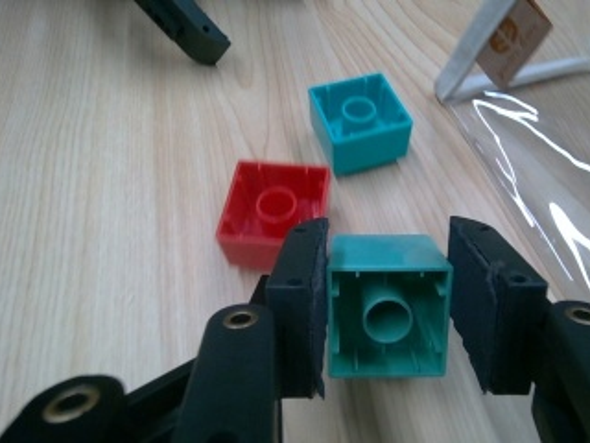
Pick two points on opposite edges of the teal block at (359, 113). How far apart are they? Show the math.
Real size ≈ 3.6 cm
Edge pixels: (351, 78), (373, 166)
Apparent size = sqrt((373 - 351)^2 + (166 - 78)^2) = 91 px
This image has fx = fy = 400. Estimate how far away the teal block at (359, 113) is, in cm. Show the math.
Distance = focal length * real size / apparent size = 400 * 3.6 / 91 = 15.8 cm
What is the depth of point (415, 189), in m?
0.160
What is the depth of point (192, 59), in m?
0.201
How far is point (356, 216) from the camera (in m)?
0.153
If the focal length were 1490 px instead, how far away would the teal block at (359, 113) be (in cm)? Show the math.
Distance = focal length * real size / apparent size = 1490 * 3.6 / 91 = 58.9 cm
